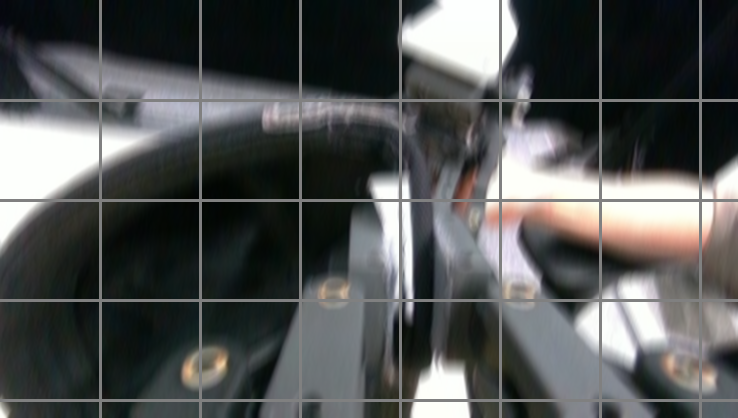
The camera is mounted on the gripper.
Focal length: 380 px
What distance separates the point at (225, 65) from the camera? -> 137.4 cm.
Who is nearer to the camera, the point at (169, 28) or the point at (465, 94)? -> The point at (465, 94).
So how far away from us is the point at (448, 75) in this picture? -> 21.1 cm.
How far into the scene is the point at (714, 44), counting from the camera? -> 108.7 cm.
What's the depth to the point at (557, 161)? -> 143.7 cm.
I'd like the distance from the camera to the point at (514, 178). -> 33.8 cm.
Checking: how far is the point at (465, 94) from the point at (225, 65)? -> 138.3 cm.
